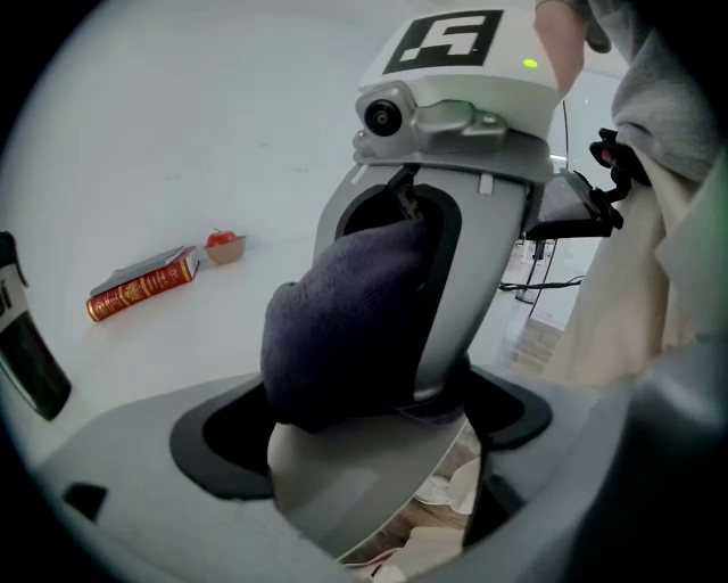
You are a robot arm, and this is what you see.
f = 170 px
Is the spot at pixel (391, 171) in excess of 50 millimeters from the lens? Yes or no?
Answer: Yes
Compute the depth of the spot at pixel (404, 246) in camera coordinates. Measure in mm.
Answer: 88 millimeters
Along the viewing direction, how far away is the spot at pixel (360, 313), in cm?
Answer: 6.7 centimeters
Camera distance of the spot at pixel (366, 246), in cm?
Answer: 8.5 centimeters
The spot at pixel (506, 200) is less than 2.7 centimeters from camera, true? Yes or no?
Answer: No
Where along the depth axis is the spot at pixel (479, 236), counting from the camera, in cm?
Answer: 6.9 centimeters
